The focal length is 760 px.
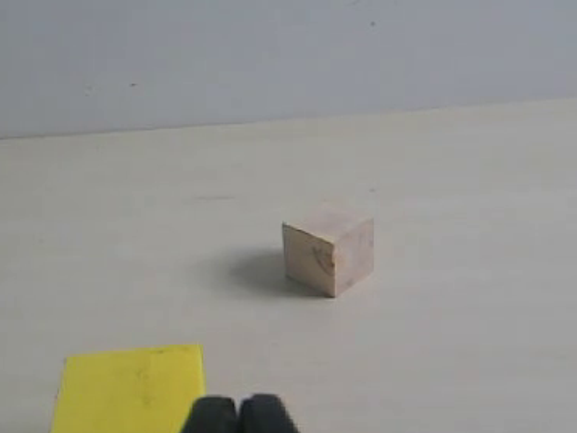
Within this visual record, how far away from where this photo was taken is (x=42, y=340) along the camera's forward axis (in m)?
0.435

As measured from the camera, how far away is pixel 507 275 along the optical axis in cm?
47.1

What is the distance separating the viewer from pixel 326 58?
0.667 m

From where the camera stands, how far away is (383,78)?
0.678 metres

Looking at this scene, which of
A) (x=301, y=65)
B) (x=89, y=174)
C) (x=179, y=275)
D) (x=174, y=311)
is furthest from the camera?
(x=301, y=65)

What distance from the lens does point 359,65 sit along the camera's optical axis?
26.43 inches

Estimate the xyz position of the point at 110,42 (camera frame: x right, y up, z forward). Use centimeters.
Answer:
(-15.3, 15.0, 65.5)

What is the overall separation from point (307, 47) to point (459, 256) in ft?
0.843

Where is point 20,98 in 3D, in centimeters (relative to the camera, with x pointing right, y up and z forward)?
(-24.1, 10.6, 67.8)

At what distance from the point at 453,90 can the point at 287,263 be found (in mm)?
290

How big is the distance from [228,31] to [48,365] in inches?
13.66

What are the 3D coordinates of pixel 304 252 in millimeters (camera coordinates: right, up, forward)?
(10, -21, 459)

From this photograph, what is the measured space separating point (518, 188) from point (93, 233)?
0.304m

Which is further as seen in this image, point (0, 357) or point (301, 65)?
point (301, 65)

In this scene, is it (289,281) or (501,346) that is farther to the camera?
(289,281)

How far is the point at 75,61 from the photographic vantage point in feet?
2.171

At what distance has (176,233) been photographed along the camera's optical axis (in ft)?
1.746

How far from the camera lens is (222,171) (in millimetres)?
611

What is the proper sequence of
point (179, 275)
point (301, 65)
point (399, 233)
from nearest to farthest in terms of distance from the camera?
1. point (179, 275)
2. point (399, 233)
3. point (301, 65)

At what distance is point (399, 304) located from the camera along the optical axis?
0.450m

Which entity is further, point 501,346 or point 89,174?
point 89,174

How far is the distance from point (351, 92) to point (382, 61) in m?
0.037

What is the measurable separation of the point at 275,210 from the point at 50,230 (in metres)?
0.164
